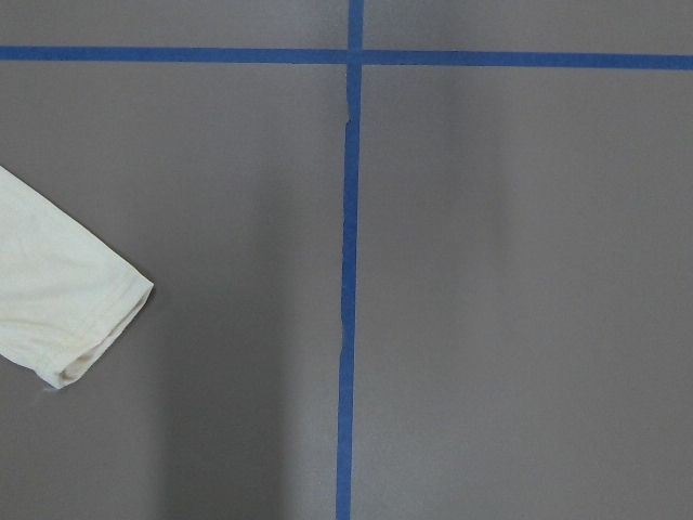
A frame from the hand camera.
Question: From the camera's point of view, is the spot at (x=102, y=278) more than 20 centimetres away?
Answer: Yes.

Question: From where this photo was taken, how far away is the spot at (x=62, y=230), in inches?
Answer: 14 inches.

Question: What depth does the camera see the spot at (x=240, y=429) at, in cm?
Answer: 34 centimetres.

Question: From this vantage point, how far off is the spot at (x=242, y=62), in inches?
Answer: 14 inches.

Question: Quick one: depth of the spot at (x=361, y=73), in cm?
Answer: 35 centimetres.

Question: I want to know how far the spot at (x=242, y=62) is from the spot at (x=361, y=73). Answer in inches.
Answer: 3 inches.

